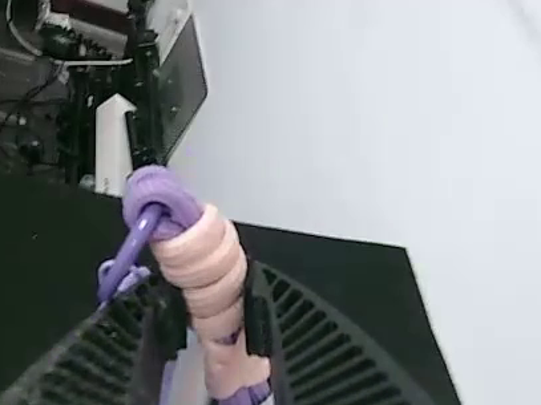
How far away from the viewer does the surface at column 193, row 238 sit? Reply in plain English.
Around 11.9 cm.
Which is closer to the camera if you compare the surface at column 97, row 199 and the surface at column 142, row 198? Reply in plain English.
Going with the surface at column 142, row 198.
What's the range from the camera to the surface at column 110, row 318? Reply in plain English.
10.6 cm or so.
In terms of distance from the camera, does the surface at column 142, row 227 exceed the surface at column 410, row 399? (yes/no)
yes
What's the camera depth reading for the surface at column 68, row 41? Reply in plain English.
162.1 cm.
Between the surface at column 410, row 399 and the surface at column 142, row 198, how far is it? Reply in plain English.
Estimated: 6.1 cm.
